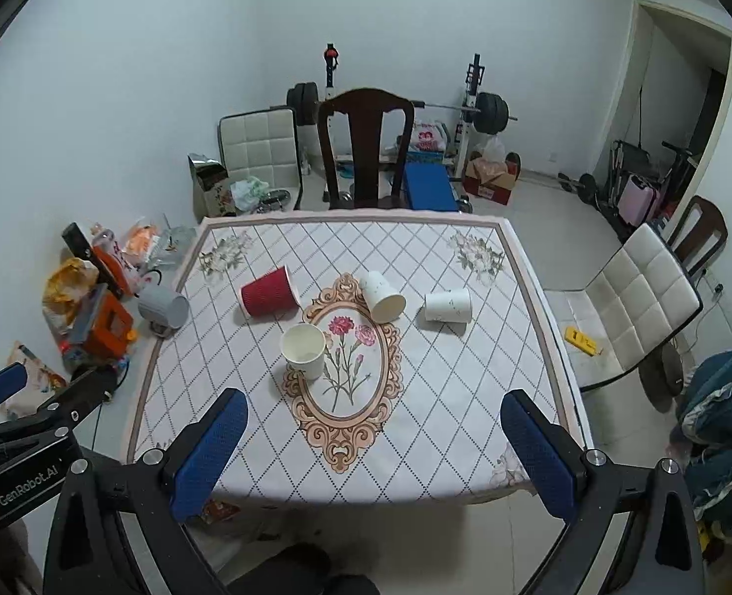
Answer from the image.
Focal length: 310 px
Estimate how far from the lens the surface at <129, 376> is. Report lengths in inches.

Close to 20.4 inches.

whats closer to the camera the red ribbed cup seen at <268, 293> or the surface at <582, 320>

the red ribbed cup seen at <268, 293>

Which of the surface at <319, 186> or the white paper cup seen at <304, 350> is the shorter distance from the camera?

The white paper cup seen at <304, 350>, by the look of it.

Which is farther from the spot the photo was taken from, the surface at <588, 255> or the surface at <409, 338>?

The surface at <588, 255> lies farther out.

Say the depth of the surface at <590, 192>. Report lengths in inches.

About 88.4 inches from the camera.

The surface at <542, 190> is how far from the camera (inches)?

It's 94.5 inches away.

